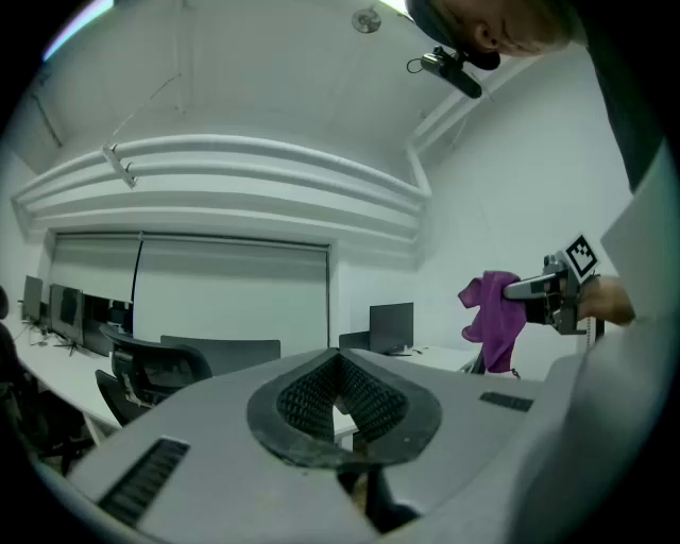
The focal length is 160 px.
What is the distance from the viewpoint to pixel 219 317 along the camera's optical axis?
1.021m

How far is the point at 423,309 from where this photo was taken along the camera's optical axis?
5.316ft

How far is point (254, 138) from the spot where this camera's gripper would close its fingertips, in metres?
0.986

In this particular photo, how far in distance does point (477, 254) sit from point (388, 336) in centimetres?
110.3

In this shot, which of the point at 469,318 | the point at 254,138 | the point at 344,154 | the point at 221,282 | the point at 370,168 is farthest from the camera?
the point at 344,154

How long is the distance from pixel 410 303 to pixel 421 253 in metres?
0.659

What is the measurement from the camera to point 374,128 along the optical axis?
154.7 centimetres

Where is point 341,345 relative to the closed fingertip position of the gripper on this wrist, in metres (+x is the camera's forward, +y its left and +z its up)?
(0.999, -0.013, -0.497)

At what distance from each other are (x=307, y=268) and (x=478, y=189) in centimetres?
182.0

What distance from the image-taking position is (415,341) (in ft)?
5.350

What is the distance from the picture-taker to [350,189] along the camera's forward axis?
1046mm

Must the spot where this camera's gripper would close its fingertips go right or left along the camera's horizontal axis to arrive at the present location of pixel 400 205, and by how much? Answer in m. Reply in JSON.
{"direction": "right", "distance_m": 0.506}

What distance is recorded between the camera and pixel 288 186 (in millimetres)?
1130

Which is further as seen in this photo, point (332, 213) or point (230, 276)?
point (332, 213)

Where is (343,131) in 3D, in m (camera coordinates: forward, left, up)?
(1.572, -0.061, 1.688)

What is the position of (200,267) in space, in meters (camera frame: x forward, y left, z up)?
(1.018, 1.074, 0.028)

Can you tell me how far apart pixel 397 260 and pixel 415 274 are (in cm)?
31.1

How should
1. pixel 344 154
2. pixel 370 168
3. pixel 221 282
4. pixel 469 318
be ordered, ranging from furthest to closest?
pixel 344 154 > pixel 469 318 > pixel 221 282 > pixel 370 168

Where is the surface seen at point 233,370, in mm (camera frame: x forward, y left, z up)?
(782, 644, -610)

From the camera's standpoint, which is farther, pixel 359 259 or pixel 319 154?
pixel 359 259

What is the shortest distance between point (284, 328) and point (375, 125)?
7.931 ft

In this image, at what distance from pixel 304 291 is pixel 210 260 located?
2.646 feet

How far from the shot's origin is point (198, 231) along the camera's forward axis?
984 mm

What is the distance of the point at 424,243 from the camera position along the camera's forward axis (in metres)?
1.681

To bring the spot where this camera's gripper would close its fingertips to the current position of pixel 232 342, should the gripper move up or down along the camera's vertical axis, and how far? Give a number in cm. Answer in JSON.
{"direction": "down", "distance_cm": 38.3}

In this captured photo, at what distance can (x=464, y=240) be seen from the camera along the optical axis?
4.291ft

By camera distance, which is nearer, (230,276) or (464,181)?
(230,276)
